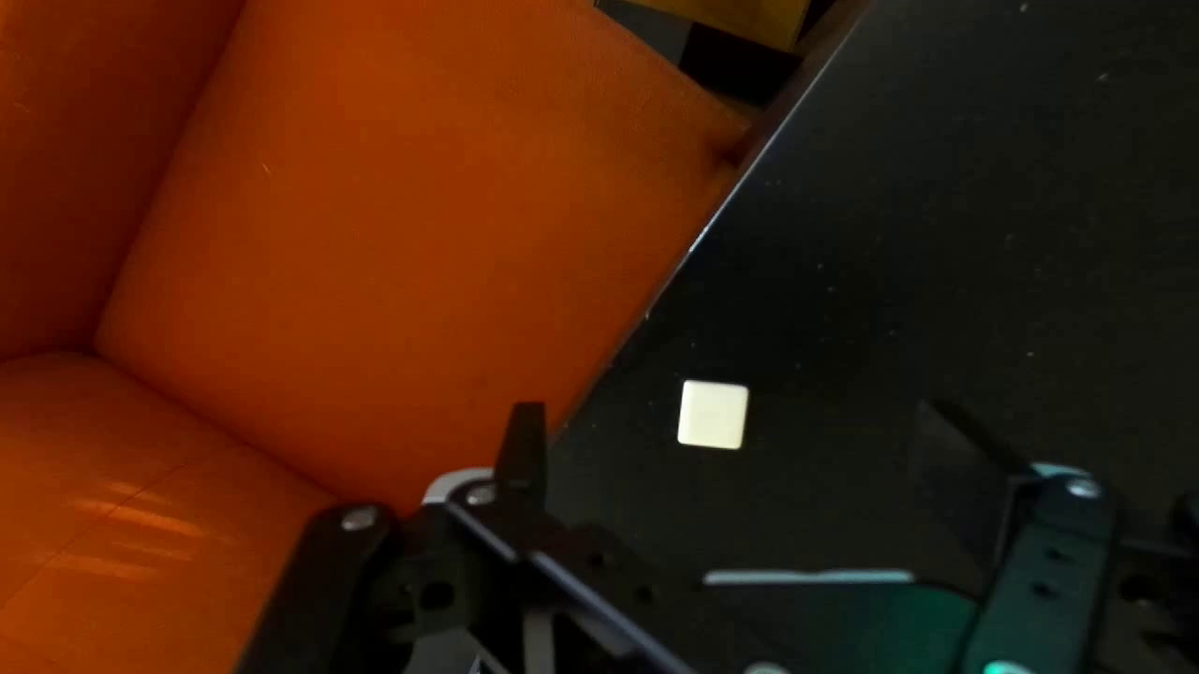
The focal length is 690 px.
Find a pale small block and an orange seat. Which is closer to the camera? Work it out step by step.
Pale small block: at (714, 405), depth ≈ 21.0 cm
Orange seat: at (360, 199), depth ≈ 63.9 cm
Comparison: 21.0 < 63.9
Closer to the camera: pale small block
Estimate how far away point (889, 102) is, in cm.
19.1
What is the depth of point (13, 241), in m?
0.554
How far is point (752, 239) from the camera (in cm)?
20.0
